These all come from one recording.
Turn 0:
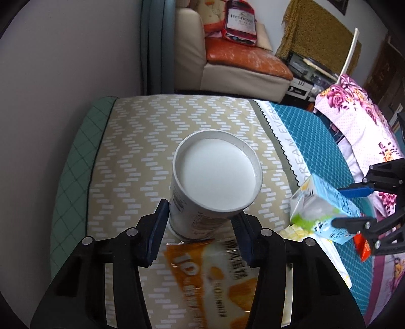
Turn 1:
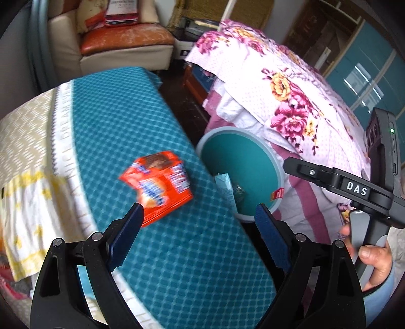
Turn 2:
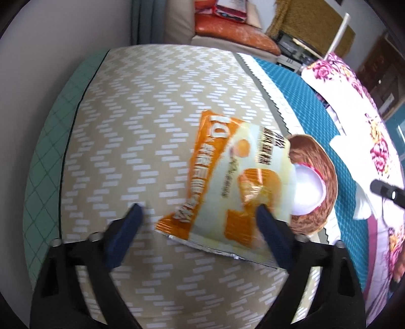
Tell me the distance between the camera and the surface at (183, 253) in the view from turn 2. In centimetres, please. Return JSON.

{"answer_cm": 11.1}

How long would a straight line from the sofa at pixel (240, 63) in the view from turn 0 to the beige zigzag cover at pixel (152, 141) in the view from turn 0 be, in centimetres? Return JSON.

{"answer_cm": 84.2}

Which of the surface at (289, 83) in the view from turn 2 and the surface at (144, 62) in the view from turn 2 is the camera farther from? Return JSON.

{"answer": "surface at (289, 83) in the view from turn 2"}

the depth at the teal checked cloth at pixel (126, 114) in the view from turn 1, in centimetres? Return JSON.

{"answer_cm": 24.9}

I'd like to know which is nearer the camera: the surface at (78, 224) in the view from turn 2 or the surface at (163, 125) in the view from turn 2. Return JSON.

{"answer": "surface at (78, 224) in the view from turn 2"}

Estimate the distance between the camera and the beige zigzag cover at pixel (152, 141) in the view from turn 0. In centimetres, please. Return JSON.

{"answer_cm": 21.5}

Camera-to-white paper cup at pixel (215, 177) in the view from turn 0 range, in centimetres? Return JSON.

{"answer_cm": 6.6}

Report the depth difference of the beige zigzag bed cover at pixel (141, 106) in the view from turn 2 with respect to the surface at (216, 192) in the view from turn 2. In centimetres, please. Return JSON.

{"answer_cm": 6.2}

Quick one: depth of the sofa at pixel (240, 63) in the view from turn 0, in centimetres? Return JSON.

{"answer_cm": 75.3}

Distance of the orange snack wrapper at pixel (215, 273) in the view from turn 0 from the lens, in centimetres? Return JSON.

{"answer_cm": 11.2}

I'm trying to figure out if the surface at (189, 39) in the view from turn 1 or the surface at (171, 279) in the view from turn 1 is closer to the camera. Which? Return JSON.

{"answer": "surface at (171, 279) in the view from turn 1"}

